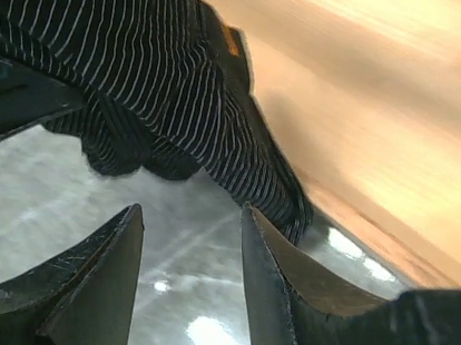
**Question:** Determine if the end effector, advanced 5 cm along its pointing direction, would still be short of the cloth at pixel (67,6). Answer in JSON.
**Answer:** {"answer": true}

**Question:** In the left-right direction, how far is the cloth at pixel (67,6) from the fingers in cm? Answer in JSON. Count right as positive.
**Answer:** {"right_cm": -5.8}

